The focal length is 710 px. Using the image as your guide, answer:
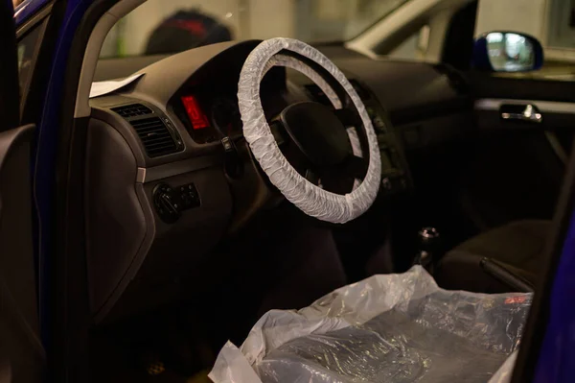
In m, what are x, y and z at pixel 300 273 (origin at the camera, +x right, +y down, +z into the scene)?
(0.04, 0.26, 2.22)

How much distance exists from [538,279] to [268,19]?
170 inches

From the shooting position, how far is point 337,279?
2.21 m

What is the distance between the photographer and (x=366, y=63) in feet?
8.74

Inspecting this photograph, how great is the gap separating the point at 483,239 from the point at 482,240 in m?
0.01

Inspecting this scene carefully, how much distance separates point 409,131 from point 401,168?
1.05 ft

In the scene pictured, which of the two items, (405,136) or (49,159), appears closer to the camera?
(49,159)

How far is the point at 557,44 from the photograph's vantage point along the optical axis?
276 centimetres

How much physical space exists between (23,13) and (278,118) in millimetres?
594

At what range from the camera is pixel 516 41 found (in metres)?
2.62

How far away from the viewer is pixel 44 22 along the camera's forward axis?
1.45m

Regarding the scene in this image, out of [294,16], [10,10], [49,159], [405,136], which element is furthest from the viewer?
[294,16]

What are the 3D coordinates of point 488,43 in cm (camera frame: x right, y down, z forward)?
(76, -56, 270)

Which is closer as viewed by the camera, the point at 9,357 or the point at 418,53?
the point at 9,357

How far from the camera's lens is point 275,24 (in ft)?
16.7

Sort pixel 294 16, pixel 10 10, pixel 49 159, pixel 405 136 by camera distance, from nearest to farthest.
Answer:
pixel 10 10
pixel 49 159
pixel 405 136
pixel 294 16

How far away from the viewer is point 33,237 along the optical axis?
4.74ft

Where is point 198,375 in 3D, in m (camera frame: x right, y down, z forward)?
(-0.27, 0.55, 2.12)

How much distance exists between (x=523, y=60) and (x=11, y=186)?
6.60 feet

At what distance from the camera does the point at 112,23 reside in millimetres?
1532

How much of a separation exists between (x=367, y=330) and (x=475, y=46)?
1543mm

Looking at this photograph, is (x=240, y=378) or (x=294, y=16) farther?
(x=294, y=16)

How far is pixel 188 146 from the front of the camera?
1672mm
